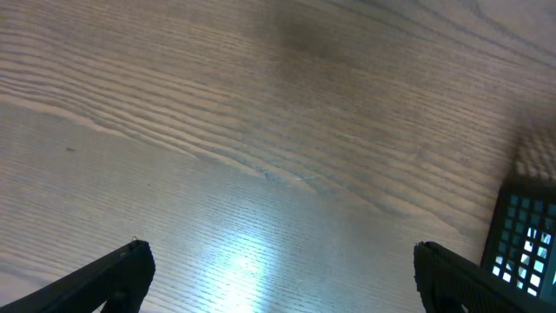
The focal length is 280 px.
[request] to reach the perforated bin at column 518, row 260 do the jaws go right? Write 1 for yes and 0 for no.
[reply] 1
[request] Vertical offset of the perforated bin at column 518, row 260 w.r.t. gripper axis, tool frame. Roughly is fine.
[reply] 139 millimetres down
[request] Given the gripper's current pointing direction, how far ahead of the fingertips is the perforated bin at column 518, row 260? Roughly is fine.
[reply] 131 millimetres
